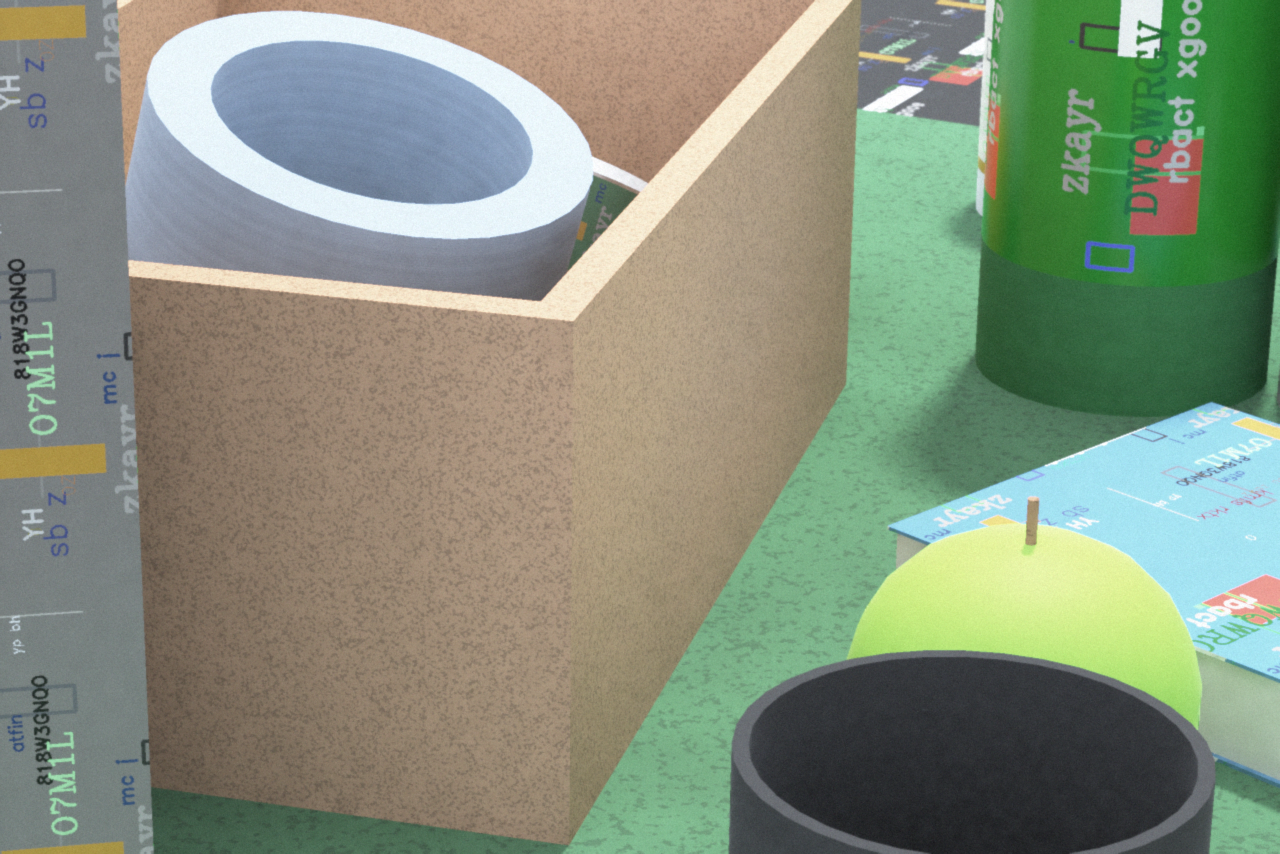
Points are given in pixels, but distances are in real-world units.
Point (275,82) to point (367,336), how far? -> Approximately 12.9 cm.
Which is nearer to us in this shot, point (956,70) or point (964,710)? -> Point (964,710) is closer to the camera.
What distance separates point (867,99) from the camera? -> It's 360.9 cm away.
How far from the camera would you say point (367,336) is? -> Maybe 69.0 cm.
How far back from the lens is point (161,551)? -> Approximately 72.1 cm.
